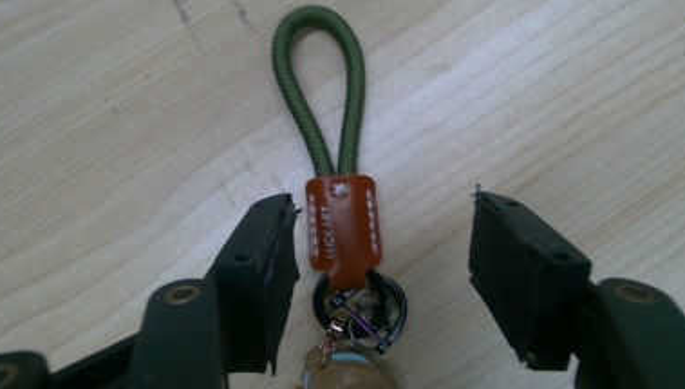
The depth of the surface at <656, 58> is one hundred forty-five millimetres.
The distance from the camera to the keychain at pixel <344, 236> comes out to one hundred thirty-five millimetres.
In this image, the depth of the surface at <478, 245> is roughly one hundred millimetres.
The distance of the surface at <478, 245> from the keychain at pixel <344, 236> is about forty-nine millimetres.
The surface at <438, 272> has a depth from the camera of one hundred forty-three millimetres.
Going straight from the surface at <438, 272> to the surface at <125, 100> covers one hundred thirty-eight millimetres.
